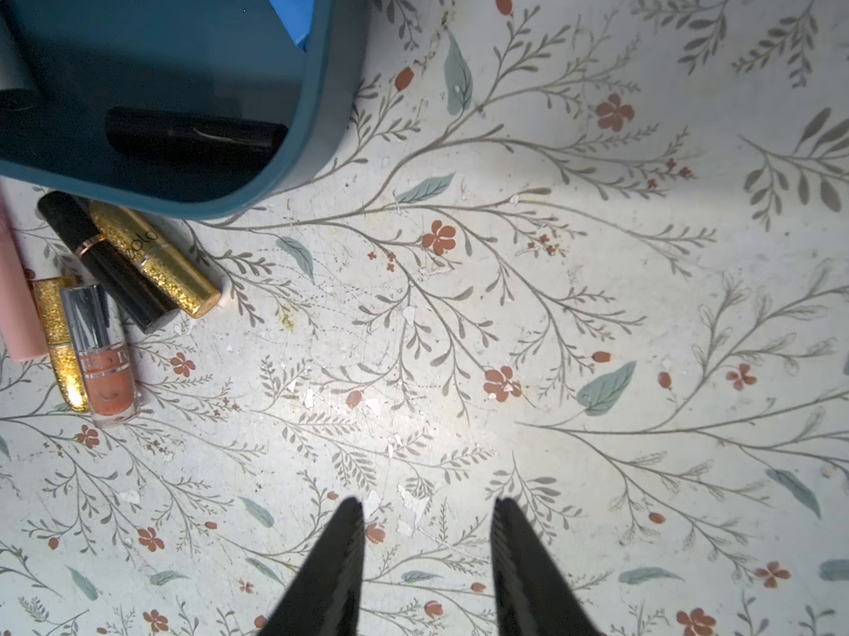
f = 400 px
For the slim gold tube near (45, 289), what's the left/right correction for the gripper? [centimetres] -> 20.8 to the left
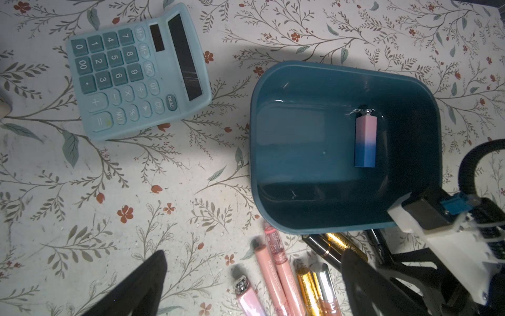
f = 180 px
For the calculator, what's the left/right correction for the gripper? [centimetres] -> 13.1 to the left
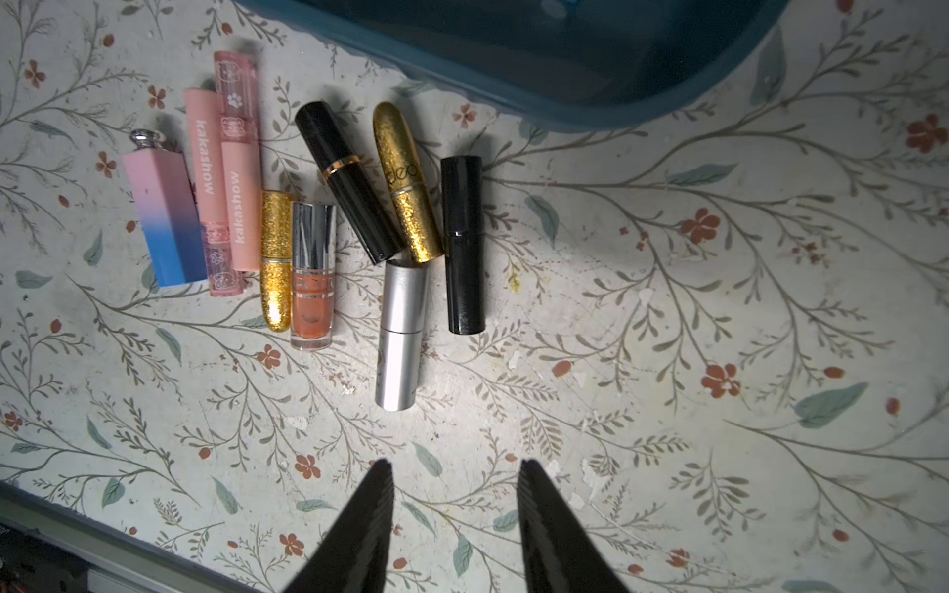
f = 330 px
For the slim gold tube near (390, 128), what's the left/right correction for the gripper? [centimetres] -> 3.4 to the left
